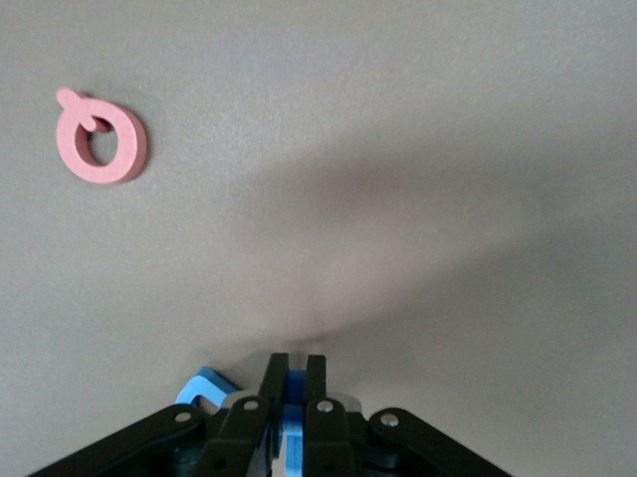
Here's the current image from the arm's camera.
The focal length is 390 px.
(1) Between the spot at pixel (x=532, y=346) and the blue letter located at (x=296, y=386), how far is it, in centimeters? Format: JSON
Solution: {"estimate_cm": 10.2}
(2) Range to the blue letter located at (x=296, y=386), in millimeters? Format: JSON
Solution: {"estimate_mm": 145}
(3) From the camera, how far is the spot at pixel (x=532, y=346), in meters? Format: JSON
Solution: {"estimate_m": 0.163}
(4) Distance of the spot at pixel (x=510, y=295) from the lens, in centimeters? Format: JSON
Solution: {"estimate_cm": 15.9}
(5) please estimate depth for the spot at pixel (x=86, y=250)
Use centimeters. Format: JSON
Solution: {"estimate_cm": 16.7}
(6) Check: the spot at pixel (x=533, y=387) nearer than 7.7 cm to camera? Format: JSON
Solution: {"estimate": false}
